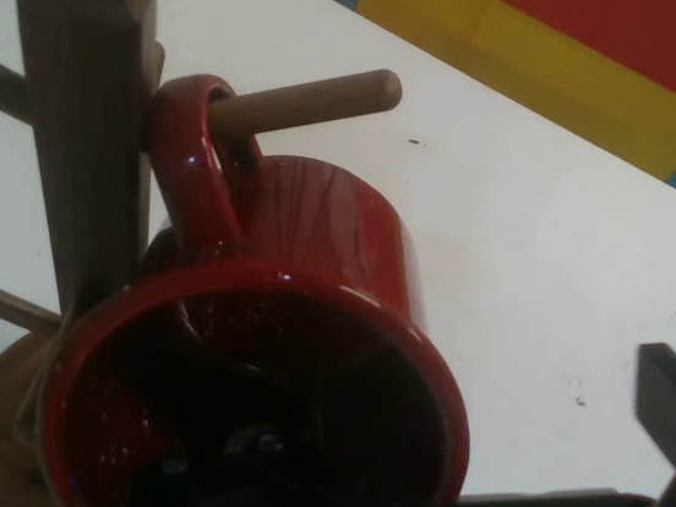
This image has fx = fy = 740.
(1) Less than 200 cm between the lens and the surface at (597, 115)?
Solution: Yes.
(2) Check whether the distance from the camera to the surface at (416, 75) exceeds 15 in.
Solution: Yes.
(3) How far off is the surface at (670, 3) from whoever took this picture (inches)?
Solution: Looks like 31.2 in.
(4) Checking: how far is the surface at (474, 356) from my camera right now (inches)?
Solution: About 19.0 in from the camera.
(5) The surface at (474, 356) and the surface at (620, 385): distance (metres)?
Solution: roughly 0.103 m
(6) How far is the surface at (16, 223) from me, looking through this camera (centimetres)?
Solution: About 45.4 cm.
